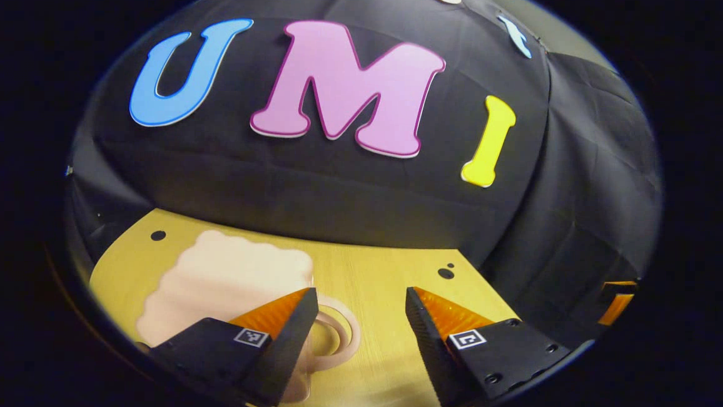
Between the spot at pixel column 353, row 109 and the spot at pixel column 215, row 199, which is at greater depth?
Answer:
the spot at pixel column 215, row 199
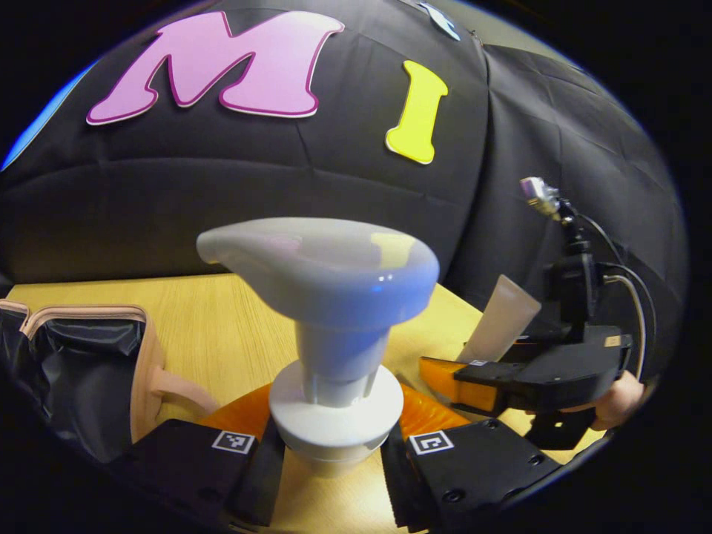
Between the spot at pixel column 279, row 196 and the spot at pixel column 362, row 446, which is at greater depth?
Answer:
the spot at pixel column 279, row 196
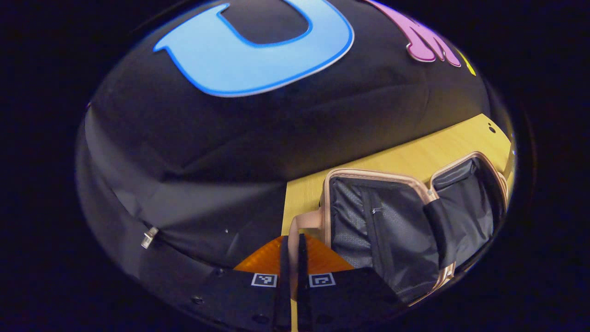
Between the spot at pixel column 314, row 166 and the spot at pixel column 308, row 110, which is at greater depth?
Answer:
the spot at pixel column 314, row 166
